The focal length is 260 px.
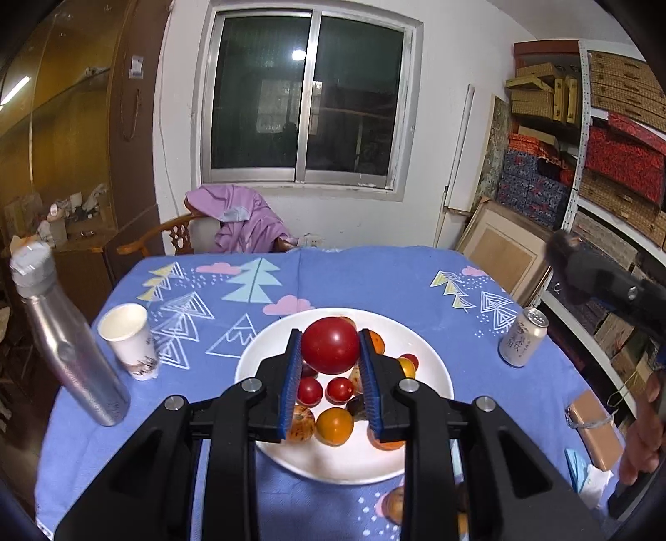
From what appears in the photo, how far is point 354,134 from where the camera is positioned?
50.55 inches

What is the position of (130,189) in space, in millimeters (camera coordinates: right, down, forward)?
(-886, -381, 844)

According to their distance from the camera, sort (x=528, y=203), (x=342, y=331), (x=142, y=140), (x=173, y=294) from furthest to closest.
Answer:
(x=528, y=203), (x=142, y=140), (x=173, y=294), (x=342, y=331)

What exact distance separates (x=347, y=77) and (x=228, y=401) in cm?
151.7

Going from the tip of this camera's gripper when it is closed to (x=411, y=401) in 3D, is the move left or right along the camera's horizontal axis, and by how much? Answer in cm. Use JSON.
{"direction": "right", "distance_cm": 2.7}

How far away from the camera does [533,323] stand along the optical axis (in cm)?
29.7

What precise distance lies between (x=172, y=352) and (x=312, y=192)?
45.51 inches

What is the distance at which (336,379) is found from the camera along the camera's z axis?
273mm

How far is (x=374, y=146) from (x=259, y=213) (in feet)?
2.650

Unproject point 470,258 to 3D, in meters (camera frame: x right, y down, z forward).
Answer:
(0.851, -0.094, 1.372)

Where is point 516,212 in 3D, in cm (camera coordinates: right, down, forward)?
(102.2, -33.5, 109.4)

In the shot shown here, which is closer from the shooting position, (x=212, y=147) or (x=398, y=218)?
(x=212, y=147)

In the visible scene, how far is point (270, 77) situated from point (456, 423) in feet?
4.982

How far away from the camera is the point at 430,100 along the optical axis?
109.5cm

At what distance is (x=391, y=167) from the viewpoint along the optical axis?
1.393 m

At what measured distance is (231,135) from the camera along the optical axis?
1192 millimetres

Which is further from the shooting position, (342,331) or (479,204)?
(479,204)

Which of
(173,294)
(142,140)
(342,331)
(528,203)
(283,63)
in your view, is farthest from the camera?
(528,203)

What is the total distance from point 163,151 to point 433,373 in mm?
1438

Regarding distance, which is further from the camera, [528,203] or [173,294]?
[528,203]

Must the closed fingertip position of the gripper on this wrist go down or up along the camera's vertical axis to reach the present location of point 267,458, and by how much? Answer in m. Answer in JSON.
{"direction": "down", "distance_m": 0.155}

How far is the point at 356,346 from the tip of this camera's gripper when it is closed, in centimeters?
2.3

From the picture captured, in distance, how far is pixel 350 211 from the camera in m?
1.380

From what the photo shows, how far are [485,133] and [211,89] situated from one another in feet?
5.213

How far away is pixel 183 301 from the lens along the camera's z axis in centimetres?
40.1

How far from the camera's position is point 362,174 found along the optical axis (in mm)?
1400

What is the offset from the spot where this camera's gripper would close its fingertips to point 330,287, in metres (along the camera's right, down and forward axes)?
(0.003, -0.009, 0.349)
